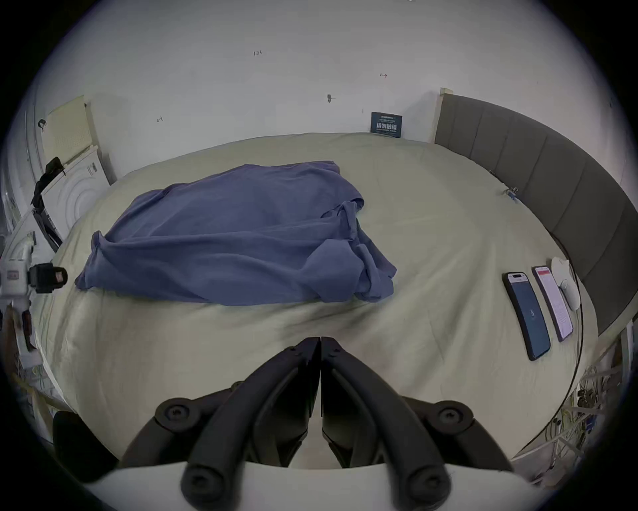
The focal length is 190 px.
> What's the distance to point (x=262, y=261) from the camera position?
about 7.8 in
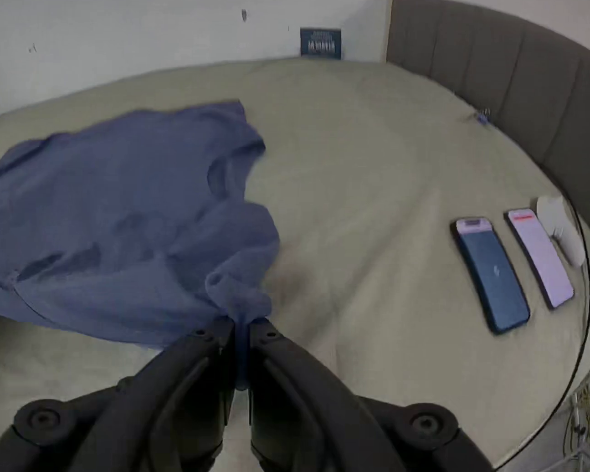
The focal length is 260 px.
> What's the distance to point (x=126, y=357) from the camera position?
about 6.8 in
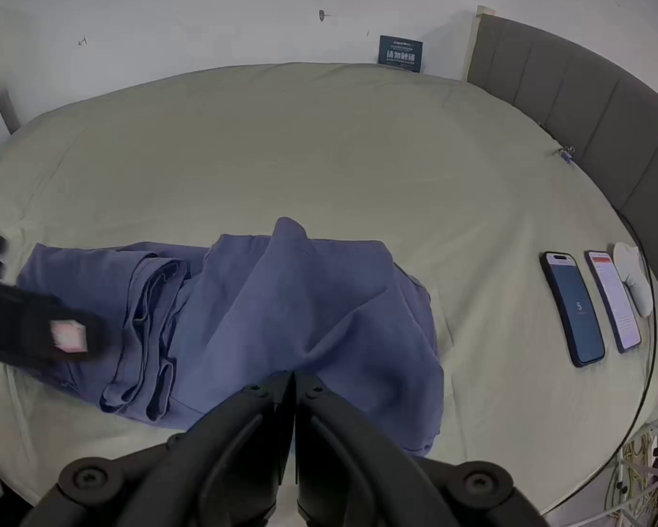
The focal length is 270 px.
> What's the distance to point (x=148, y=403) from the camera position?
about 6.3 in
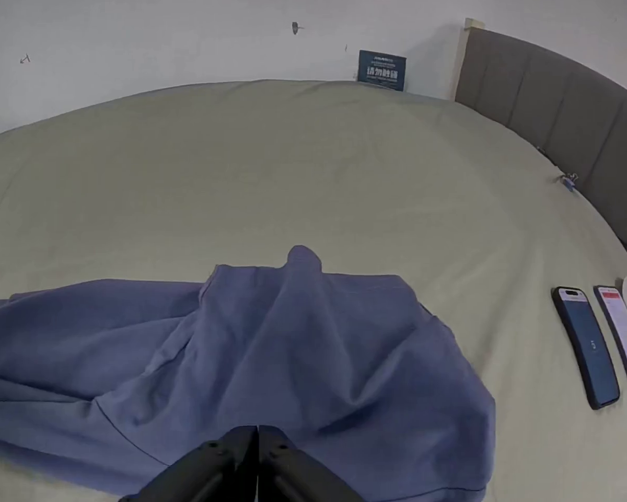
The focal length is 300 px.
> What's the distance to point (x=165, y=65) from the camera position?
about 31.3 in
